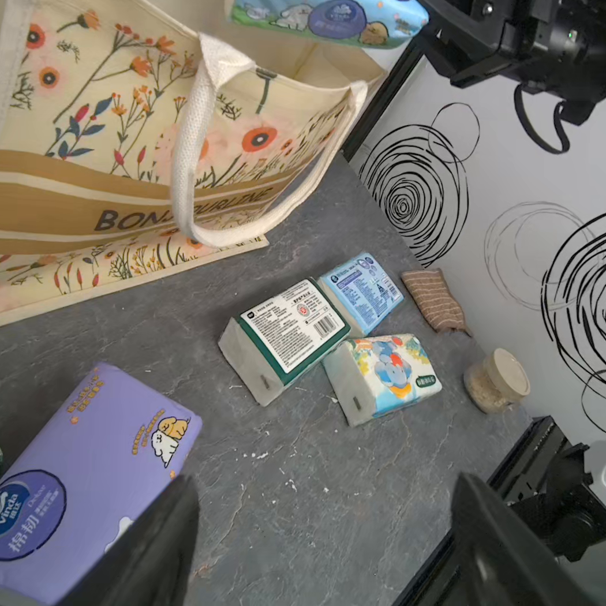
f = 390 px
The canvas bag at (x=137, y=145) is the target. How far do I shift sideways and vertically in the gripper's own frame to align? The gripper should go 13.5 cm left and 3.8 cm up.
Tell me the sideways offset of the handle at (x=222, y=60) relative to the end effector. Roughly 6.3 cm left.
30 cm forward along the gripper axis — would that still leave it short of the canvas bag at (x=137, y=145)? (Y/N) N.
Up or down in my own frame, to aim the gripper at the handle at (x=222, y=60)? For pointing at the handle at (x=222, y=60), the required vertical shift in the gripper frame is up.
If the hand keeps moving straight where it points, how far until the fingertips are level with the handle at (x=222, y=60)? About 19.7 cm, forward only.
